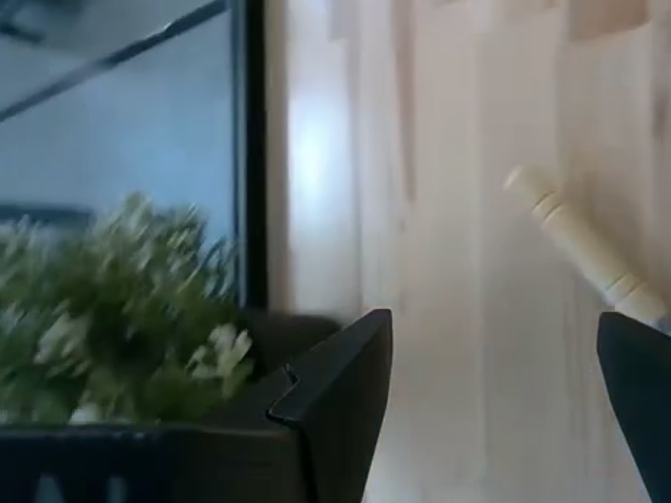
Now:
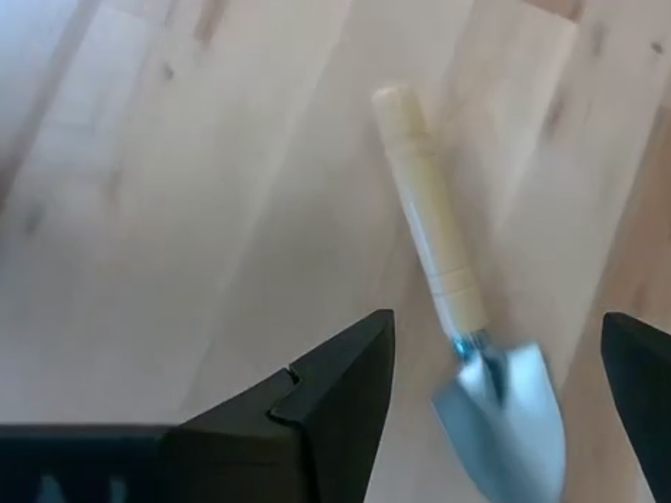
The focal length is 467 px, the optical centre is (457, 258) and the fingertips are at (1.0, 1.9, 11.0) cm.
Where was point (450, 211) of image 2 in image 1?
[594, 238]
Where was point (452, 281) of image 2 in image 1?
[621, 287]
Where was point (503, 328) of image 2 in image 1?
out of view
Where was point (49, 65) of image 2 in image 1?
[354, 247]
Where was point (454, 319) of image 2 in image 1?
[639, 315]
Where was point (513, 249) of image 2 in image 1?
[670, 239]
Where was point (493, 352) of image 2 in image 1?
out of view
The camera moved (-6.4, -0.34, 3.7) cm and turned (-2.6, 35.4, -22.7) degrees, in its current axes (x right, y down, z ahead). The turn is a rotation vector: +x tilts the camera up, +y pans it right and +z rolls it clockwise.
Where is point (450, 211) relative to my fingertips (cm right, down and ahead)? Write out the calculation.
Same point in image 1: (594, 238)
Lens distortion: small
With the camera's turn undone = (594, 238) rotated by (2.6, -35.4, 22.7) degrees = (305, 213)
Parallax in x = 305 - 450 = -145 px
Pixels from centre = 305 - 457 = -152 px
Depth = (focal length * move right - pixels from centre * move ahead) / parallax = (467 * (-6.4) - (-152) * 3.7) / (-145) = (-2988.8 - (-562.4)) / (-145) = -2426.4 / (-145) = 16.7 cm
Right of the camera = (x - centre x) * depth / focal length = (450 - 457) * 16.7 / 467 = -0.3 cm
Down from the camera = (y - centre y) * depth / focal length = (211 - 258) * 16.7 / 467 = -1.7 cm
From the fingertips = (right, down, depth) - fingertips = (-0.3, -1.7, 16.7) - (1.0, 1.9, 11.0) = (-1.3, -3.6, 5.7) cm
Between the fingers? no
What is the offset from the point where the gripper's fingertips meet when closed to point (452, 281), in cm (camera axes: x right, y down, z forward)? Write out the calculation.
Same point in image 1: (621, 287)
Lens distortion: small
With the camera's turn undone = (621, 287) rotated by (2.6, -35.4, 22.7) degrees = (311, 268)
Parallax in x = 311 - 452 = -141 px
Pixels from centre = 311 - 457 = -146 px
Depth = (focal length * move right - pixels from centre * move ahead) / parallax = (467 * (-6.4) - (-146) * 3.7) / (-141) = (-2988.8 - (-540.2)) / (-141) = -2448.6 / (-141) = 17.4 cm
Right of the camera = (x - centre x) * depth / focal length = (452 - 457) * 17.4 / 467 = -0.2 cm
Down from the camera = (y - centre y) * depth / focal length = (281 - 258) * 17.4 / 467 = 0.9 cm
From the fingertips = (right, down, depth) - fingertips = (-0.2, 0.9, 17.4) - (1.0, 1.9, 11.0) = (-1.2, -1.0, 6.4) cm
Between the fingers? no
